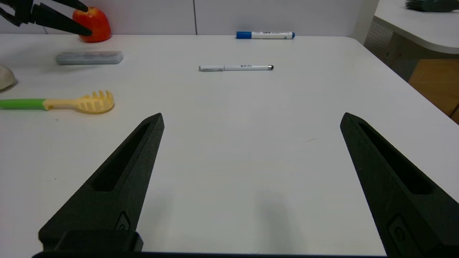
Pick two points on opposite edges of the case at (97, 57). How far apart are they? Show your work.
Actual size ≈ 12.9 cm
Endpoints: (55, 58), (123, 57)
Size in pixels = sqrt((123 - 55)^2 + (58 - 57)^2) = 68 px
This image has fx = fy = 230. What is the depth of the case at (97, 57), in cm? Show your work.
Depth = focal length * actual size / size in pixels = 230 * 12.9 / 68 = 43.6 cm
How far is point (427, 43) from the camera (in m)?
0.580
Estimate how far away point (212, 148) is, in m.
0.267
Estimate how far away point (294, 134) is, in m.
0.288
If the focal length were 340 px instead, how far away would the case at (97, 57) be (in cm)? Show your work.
Depth = focal length * actual size / size in pixels = 340 * 12.9 / 68 = 64.5 cm
